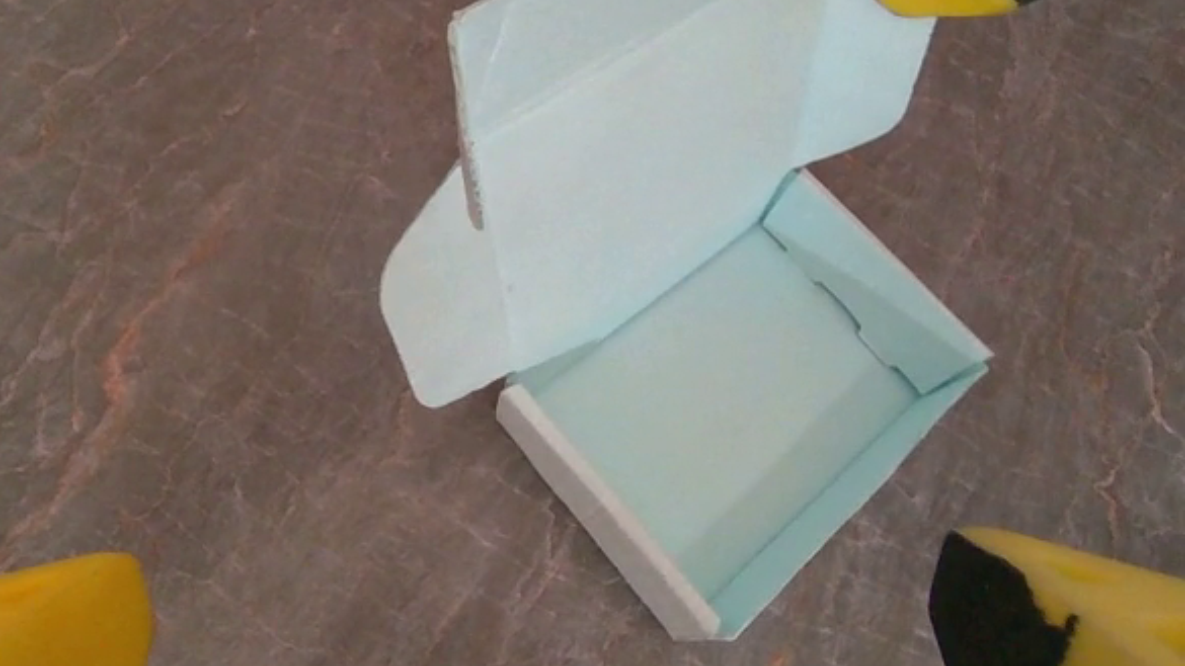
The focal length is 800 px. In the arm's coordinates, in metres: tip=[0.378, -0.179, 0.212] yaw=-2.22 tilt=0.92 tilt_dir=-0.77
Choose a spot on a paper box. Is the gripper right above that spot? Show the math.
Paper box: pixel (699, 418)
Going straight down, the gripper lands at: (455, 637)
Offset right in the image: about 0.093 m
Offset up in the image: about 0.078 m
Image right, in the arm's axes = (cos(yaw), sin(yaw)) = (cos(-2.22), sin(-2.22)) = (-0.605, -0.797)
Image up, in the arm's axes = (-sin(yaw), cos(yaw)) = (0.797, -0.605)
Move = offset right * image right + offset up * image up = 0.093 * (-0.605, -0.797) + 0.078 * (0.797, -0.605) = (0.006, -0.121) m
Goal = tip + move = (0.378, -0.179) + (0.006, -0.121) = (0.384, -0.300) m
Length of the move = sqrt(0.006^2 + (-0.121)^2) = 0.121 m
Lined up (within 0.02 m)? 0.121 >= 0.02, so no
